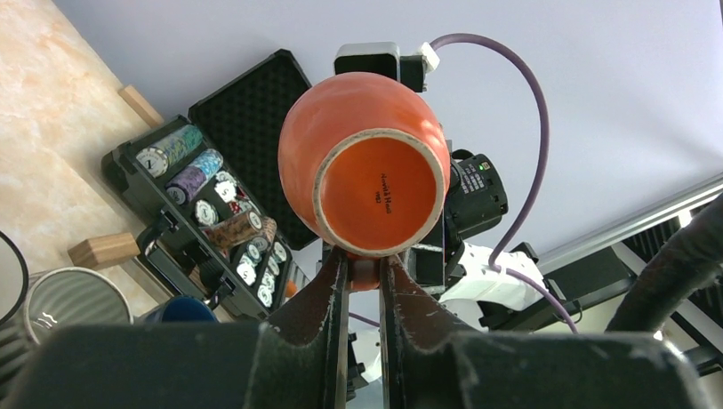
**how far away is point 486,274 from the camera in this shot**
16.5 inches

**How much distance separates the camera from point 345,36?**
26.5 inches

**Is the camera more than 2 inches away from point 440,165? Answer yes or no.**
Yes

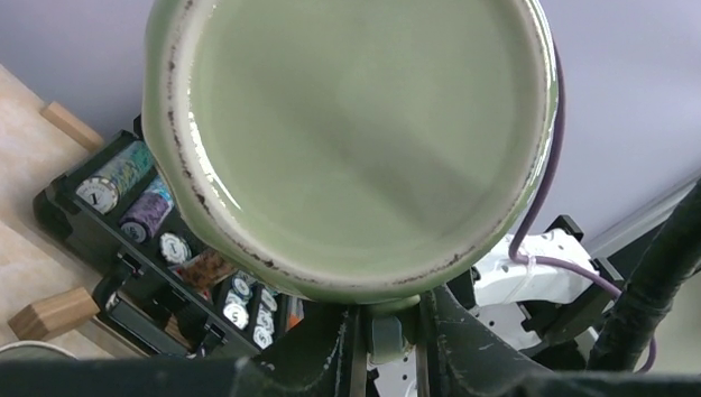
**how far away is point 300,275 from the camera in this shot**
3.7 inches

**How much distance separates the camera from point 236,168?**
3.6 inches

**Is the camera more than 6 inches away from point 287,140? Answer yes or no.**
No

